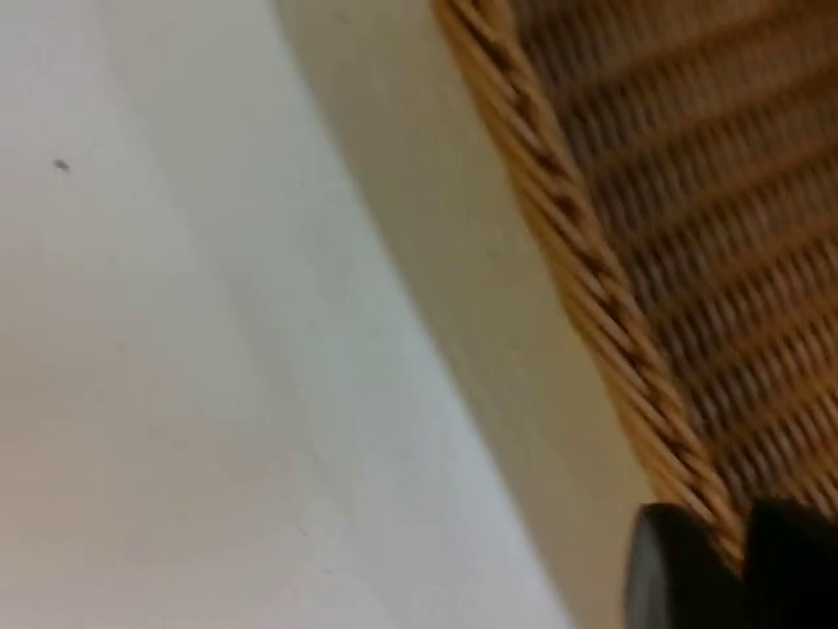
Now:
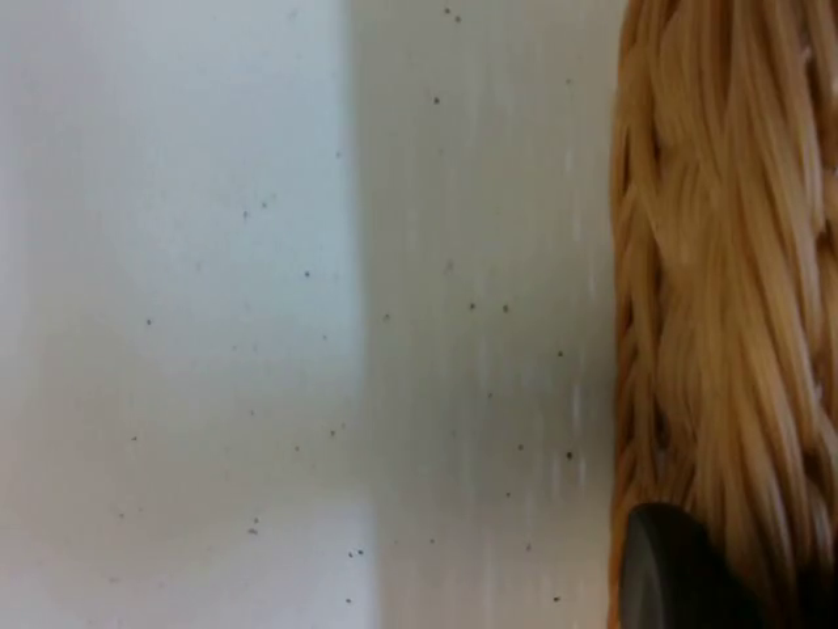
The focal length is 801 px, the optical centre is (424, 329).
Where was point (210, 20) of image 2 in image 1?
[240, 75]
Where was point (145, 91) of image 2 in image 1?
[219, 120]
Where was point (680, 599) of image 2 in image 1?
on the gripper
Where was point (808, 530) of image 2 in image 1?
moved
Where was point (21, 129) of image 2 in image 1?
[166, 156]
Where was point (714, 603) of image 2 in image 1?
on the gripper
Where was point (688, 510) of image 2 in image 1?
on the gripper
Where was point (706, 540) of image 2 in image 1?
on the gripper
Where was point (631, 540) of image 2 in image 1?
on the gripper
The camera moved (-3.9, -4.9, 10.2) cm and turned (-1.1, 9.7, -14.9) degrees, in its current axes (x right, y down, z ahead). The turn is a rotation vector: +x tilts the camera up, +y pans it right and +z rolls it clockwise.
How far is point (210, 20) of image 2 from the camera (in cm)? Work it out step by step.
Match in image 1: (240, 75)
Lens distortion: small
With the camera's turn undone = (240, 75) rotated by (1.1, -9.7, 14.9) degrees = (169, -14)
Disparity in x = 169 − 210 = -41 px
Pixels from centre = 169 − 424 = -255 px
Depth = (focal length × move right − pixels from centre × move ahead) ÷ disparity = (801 × (-3.9) − (-255) × 10.2) ÷ (-41) = (-3123.9 − (-2601)) ÷ (-41) = -522.9 ÷ (-41) = 12.8 cm
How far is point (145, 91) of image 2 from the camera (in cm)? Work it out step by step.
Match in image 1: (219, 120)
Lens distortion: small
With the camera's turn undone = (219, 120) rotated by (1.1, -9.7, 14.9) degrees = (135, 25)
Disparity in y = 25 − 91 = -66 px
Pixels from centre = 25 − 329 = -304 px
Depth = (focal length × move down − pixels from centre × move ahead) ÷ disparity = (801 × (-4.9) − (-304) × 10.2) ÷ (-66) = (-3924.9 − (-3100.8)) ÷ (-66) = -824.1 ÷ (-66) = 12.5 cm
